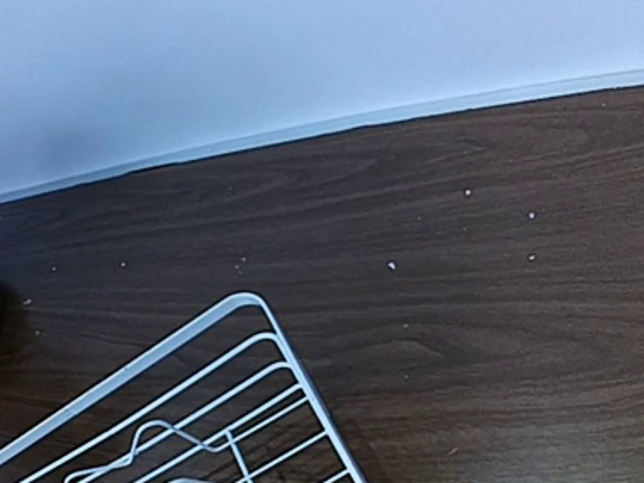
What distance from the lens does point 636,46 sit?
0.451 meters

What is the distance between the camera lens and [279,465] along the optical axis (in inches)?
14.63

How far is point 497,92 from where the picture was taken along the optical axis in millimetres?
506

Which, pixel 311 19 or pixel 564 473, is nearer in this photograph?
pixel 564 473

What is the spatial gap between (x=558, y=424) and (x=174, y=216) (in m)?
0.411

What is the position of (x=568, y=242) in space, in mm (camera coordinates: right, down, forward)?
(177, 1, 390)

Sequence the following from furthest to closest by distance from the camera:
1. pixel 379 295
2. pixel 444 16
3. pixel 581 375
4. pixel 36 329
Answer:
pixel 36 329
pixel 444 16
pixel 379 295
pixel 581 375

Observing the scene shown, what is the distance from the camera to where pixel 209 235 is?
0.536 meters

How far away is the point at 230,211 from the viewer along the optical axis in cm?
54.4

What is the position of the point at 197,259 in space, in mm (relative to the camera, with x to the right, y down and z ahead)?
(-114, 17, 523)

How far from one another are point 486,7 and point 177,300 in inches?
14.68

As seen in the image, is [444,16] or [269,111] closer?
[444,16]

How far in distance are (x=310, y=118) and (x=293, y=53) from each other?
0.265ft

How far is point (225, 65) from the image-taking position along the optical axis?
549mm

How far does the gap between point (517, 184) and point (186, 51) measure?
1.113 ft

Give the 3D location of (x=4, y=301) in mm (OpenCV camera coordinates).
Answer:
(-373, 73, 606)

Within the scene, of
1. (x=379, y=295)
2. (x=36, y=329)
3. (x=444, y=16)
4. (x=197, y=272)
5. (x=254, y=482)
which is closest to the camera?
(x=254, y=482)

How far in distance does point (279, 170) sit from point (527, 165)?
0.235 metres

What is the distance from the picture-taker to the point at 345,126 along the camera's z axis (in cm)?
55.5

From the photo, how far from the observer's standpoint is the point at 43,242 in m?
0.646

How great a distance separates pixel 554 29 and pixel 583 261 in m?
0.214

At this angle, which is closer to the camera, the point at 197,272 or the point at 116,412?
the point at 116,412

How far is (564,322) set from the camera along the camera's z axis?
35.7 cm
